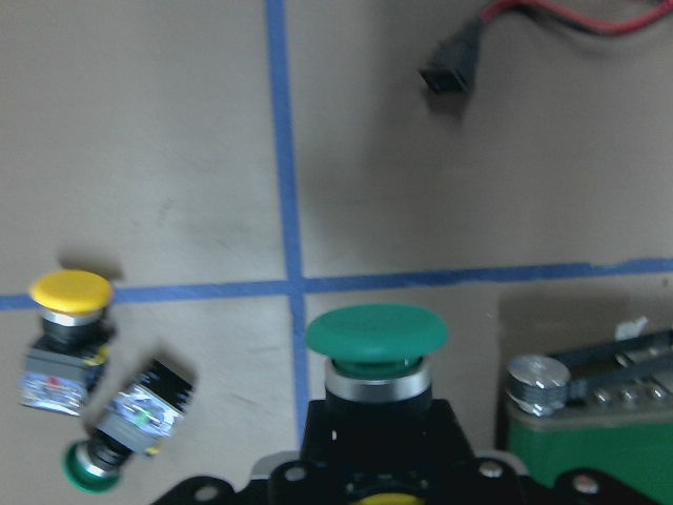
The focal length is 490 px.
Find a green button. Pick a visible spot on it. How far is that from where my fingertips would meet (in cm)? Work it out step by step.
Where the fingertips would meet: at (377, 429), depth: about 16.0 cm
Green button: at (380, 339), depth: about 14.1 cm
Ahead = object depth - fingertip depth = 14.1 - 16.0 = -1.9 cm
Right of the fingertips: about -0.1 cm
Down from the fingertips: about -3.3 cm
Total distance = sqrt(ahead^2 + right^2 + down^2) = sqrt((-1.9)^2 + (-0.1)^2 + (-3.3)^2) = 3.8 cm
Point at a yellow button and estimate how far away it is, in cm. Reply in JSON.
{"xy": [70, 291], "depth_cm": 25.9}
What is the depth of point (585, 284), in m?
0.295
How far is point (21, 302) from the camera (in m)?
0.288
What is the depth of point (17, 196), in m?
0.268
